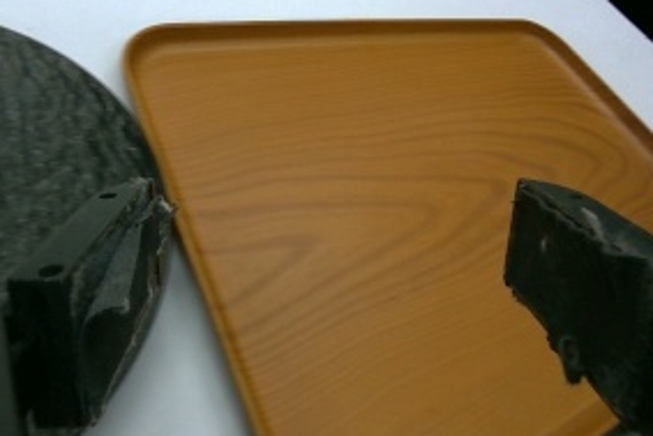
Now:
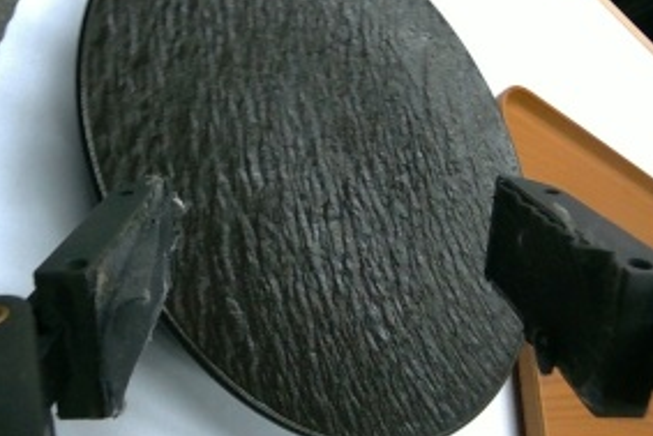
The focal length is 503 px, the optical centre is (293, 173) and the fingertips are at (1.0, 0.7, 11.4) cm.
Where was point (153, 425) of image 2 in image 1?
out of view
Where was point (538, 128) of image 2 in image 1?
[217, 49]
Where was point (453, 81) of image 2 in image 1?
[23, 77]
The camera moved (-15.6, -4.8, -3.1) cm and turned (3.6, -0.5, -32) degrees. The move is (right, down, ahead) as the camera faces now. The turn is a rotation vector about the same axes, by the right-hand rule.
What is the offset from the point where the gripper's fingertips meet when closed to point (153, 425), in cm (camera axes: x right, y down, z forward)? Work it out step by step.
Match in image 1: out of view, so can't triangulate
Depth ≈ 12.6 cm
Right of the camera = (x - centre x) · depth / focal length = (153 - 293) · 12.6 / 503 = -3.5 cm
Down from the camera = (y - centre y) · depth / focal length = (425 - 173) · 12.6 / 503 = 6.3 cm
From the fingertips = (right, down, depth) - fingertips = (-3.5, 6.3, 12.6) - (1.0, 0.7, 11.4) = (-4.5, 5.6, 1.2) cm
Between the fingers? no
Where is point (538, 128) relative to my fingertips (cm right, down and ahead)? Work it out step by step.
Match in image 1: (217, 49)
Lens distortion: small
With the camera's turn undone = (217, 49) rotated by (-3.6, 0.5, 32) degrees = (290, 61)
Parallax in x = 290 - 538 = -248 px
Pixels from centre = 290 - 293 = -3 px
Depth = (focal length · move right - pixels from centre · move ahead) / parallax = (503 · (-15.6) - (-3) · (-3.1)) / (-248) = (-7846.8 - 9.3) / (-248) = -7856.1 / (-248) = 31.7 cm
Right of the camera ≈ 15.6 cm
Down from the camera ≈ -2.9 cm
From the fingertips = (right, down, depth) - fingertips = (15.6, -2.9, 31.7) - (1.0, 0.7, 11.4) = (14.6, -3.6, 20.3) cm
Between the fingers? no
